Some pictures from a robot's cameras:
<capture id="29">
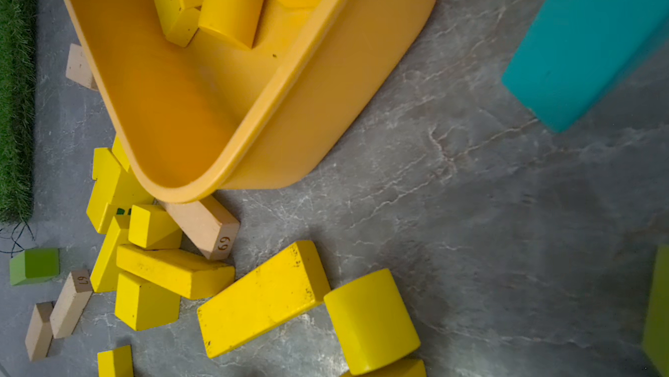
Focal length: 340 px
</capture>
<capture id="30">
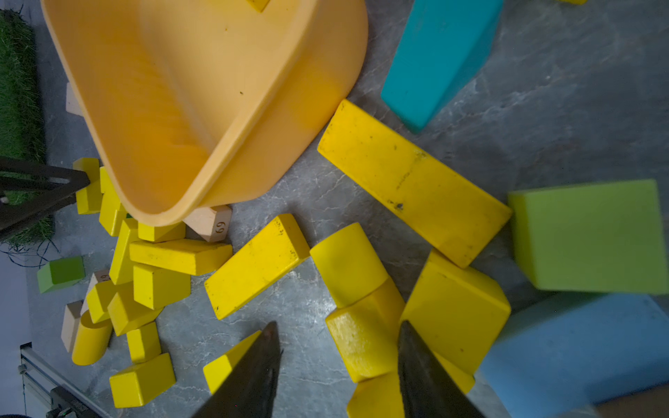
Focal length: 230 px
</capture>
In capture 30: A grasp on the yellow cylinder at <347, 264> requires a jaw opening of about 2.8 centimeters.
